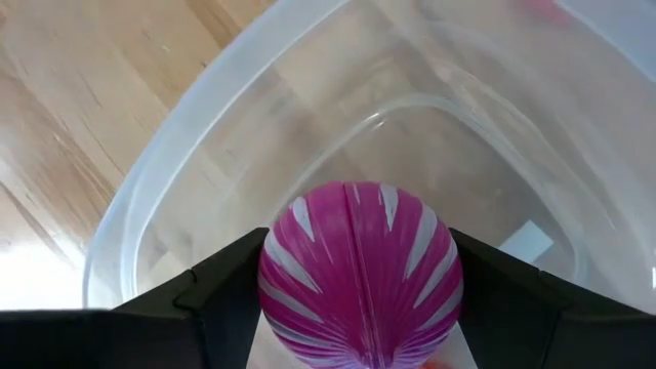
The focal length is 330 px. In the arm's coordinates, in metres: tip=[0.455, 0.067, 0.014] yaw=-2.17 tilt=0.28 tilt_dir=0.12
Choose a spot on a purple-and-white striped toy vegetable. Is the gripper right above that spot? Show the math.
Purple-and-white striped toy vegetable: at (361, 280)
Spot straight below the gripper: (361, 245)
Error right in the picture ≈ 0.004 m
Error up in the picture ≈ 0.004 m
Picture right, in the arm's axes = (cos(yaw), sin(yaw)) = (cos(-2.17), sin(-2.17)) = (-0.564, -0.826)
Picture up, in the arm's axes = (-sin(yaw), cos(yaw)) = (0.826, -0.564)
Move = error right × picture right + error up × picture up = 0.004 × (-0.564, -0.826) + 0.004 × (0.826, -0.564) = (0.001, -0.006) m
Goal = tip + move = (0.455, 0.067) + (0.001, -0.006) = (0.456, 0.061) m
Length of the move = √(0.001² + (-0.006)²) = 0.006 m
Lined up (within 0.02 m)? 0.006 < 0.02, so yes
